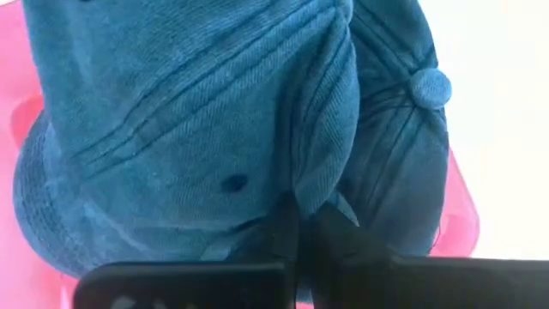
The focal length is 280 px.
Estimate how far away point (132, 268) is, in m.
0.034
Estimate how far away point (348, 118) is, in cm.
9.1
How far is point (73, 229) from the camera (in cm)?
12.3
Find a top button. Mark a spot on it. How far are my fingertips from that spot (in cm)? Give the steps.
Where the fingertips would meet: at (298, 203), depth ~ 10.9 cm
Top button: at (429, 86), depth ~ 10.8 cm
Ahead = object depth - fingertip depth = 10.8 - 10.9 = -0.1 cm
Right of the fingertips ~ 5.1 cm
Down from the fingertips ~ -4.6 cm
Total distance = sqrt(ahead**2 + right**2 + down**2) = sqrt((-0.1)**2 + 5.1**2 + (-4.6)**2) = 6.9 cm
